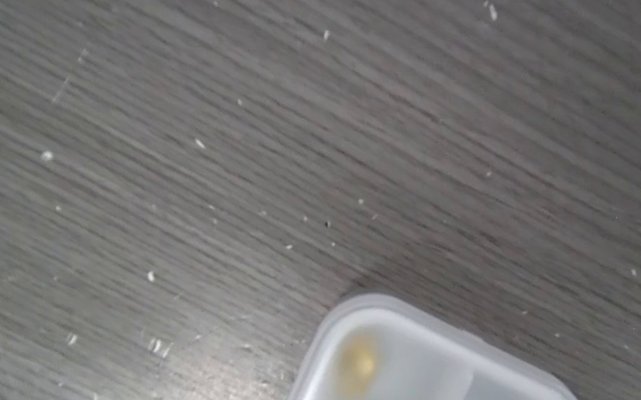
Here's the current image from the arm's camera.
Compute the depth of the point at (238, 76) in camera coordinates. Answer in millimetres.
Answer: 120 millimetres
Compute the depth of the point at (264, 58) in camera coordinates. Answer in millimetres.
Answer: 119 millimetres
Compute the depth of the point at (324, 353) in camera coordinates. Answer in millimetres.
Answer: 118 millimetres
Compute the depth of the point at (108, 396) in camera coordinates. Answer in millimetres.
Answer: 128 millimetres
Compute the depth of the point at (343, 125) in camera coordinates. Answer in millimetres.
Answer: 117 millimetres
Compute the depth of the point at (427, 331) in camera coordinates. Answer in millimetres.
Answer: 114 millimetres
